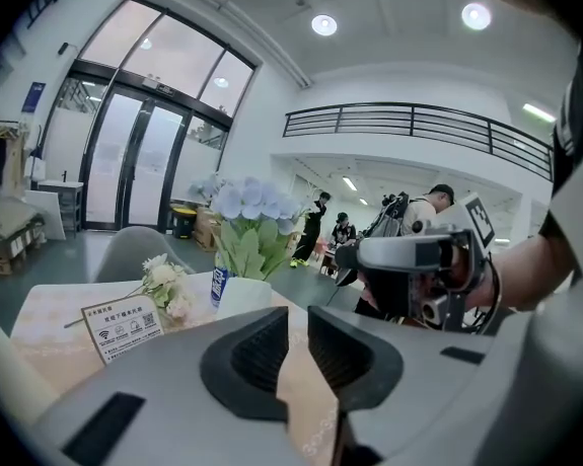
Is the surface at 351,181 in front of the surface at 200,157, as seen from the camera?

No.

Camera-to-surface at 293,168 range?

Around 463 centimetres.

checking depth order, the surface at 206,249 or the surface at 300,122 nearer the camera?

The surface at 206,249.

Which is nearer to us in this shot, the surface at 261,209 or the surface at 361,109?

The surface at 261,209.

